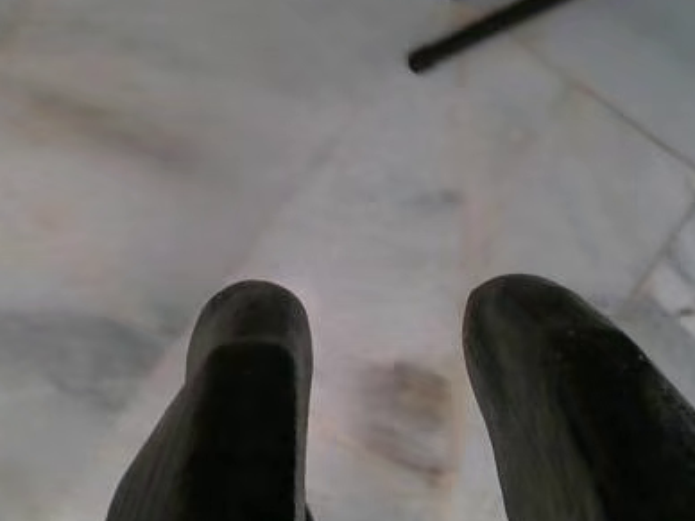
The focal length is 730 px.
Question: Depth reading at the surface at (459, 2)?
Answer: It's 0.725 meters away.

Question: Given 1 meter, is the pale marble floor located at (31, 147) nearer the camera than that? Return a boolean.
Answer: true

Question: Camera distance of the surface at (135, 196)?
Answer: Approximately 0.658 meters.

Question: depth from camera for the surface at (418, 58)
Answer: It's about 0.695 meters away.

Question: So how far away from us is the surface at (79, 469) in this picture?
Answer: About 0.618 meters.

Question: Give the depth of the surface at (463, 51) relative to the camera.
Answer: Depth: 0.668 meters.

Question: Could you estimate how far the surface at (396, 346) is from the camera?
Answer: 0.669 meters, roughly.

